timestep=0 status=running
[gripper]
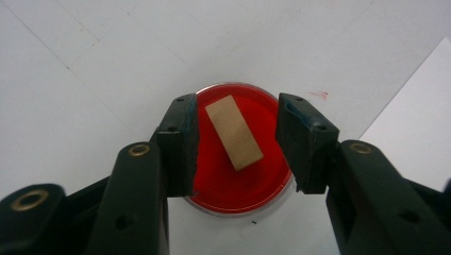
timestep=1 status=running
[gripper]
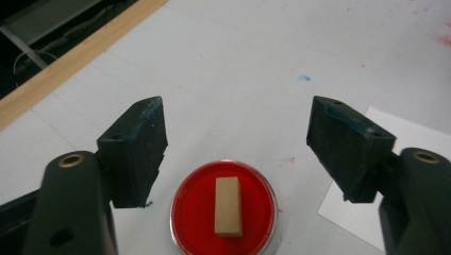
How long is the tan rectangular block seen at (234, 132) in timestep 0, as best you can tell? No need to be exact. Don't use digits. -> Four centimetres
